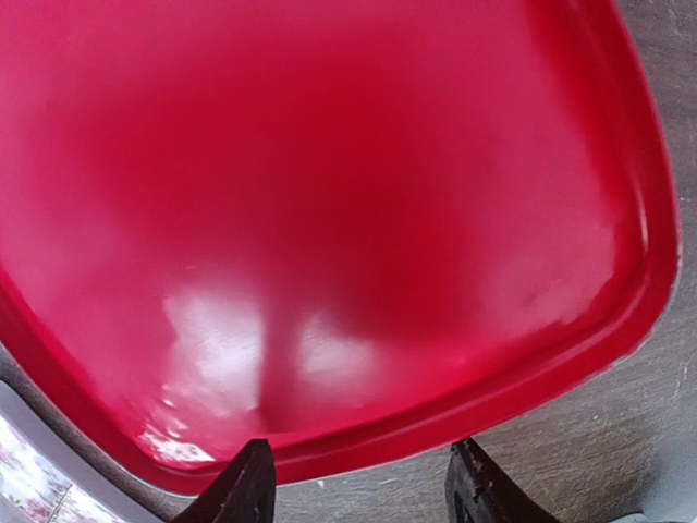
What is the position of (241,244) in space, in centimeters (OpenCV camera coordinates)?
(-2.4, -0.3, 7.6)

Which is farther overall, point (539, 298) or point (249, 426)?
point (249, 426)

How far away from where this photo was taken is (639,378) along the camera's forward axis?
0.088 metres

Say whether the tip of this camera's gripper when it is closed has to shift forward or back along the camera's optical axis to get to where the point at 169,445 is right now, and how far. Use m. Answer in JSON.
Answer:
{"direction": "forward", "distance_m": 0.018}

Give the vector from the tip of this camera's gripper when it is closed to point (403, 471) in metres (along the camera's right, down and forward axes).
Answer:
(0.015, 0.015, 0.015)

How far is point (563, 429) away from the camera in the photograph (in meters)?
0.097

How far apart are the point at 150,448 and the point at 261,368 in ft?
0.235

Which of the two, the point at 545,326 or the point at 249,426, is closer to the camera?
the point at 545,326

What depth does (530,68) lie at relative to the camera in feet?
0.191

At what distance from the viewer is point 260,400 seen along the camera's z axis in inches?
3.77

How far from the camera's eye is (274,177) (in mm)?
70

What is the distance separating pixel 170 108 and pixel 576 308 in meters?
0.103

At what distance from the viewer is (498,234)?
7.2 centimetres

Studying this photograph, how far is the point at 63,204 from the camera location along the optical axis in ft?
0.248

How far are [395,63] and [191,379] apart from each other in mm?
95

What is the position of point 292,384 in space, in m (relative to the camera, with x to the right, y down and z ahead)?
(-0.016, 0.033, 0.092)

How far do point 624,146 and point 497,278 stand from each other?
1.65 inches

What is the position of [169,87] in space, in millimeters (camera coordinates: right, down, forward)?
(-38, -35, 64)

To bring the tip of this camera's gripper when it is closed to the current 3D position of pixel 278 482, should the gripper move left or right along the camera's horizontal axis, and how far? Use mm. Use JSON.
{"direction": "left", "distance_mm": 25}

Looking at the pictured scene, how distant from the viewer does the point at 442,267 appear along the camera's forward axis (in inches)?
3.00

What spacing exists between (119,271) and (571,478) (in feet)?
0.558

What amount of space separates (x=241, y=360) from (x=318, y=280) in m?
0.032

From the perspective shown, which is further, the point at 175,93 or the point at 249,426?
the point at 249,426

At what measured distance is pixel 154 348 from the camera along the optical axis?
91 millimetres

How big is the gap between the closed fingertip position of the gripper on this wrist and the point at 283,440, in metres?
0.025
